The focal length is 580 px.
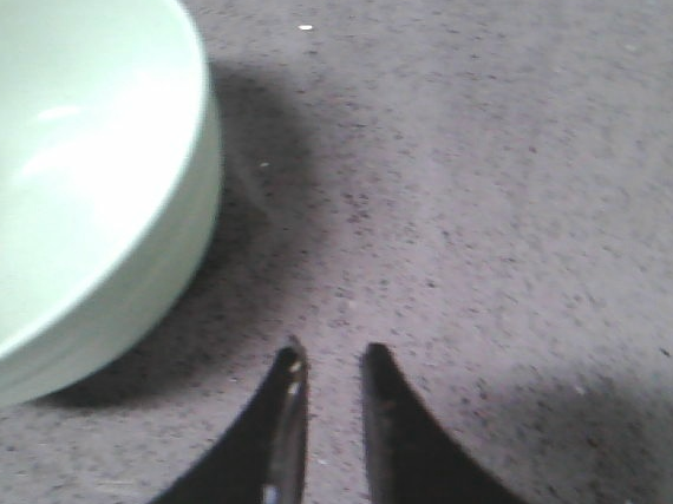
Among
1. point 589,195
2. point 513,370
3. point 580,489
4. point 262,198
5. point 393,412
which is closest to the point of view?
point 393,412

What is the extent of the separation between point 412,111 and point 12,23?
197 millimetres

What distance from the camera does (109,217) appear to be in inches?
11.20

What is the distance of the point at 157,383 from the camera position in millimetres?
248

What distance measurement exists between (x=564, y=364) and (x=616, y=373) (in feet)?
0.06

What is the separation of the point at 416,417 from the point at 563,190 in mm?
201

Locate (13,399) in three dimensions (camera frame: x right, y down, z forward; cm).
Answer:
(-10.8, 4.9, 19.4)

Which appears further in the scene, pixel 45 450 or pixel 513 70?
pixel 513 70

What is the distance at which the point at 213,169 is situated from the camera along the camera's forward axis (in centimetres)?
21.2

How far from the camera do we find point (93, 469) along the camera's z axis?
0.773ft

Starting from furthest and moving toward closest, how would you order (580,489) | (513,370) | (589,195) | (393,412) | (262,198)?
1. (262,198)
2. (589,195)
3. (513,370)
4. (580,489)
5. (393,412)

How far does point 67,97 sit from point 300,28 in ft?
0.45

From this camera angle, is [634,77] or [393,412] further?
[634,77]

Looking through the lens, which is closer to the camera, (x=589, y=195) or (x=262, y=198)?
(x=589, y=195)

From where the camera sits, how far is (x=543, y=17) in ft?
1.03

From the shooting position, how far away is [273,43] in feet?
1.12

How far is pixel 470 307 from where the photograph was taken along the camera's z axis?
0.24 m

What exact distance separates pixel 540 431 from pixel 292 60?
0.763ft

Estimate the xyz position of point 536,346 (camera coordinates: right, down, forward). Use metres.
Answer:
(0.078, 0.037, 0.231)

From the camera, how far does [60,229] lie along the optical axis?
286 mm

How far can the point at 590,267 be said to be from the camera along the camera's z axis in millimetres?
243

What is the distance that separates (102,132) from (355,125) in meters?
0.13

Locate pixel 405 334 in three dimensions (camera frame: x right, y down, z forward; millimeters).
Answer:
(29, 34, 242)
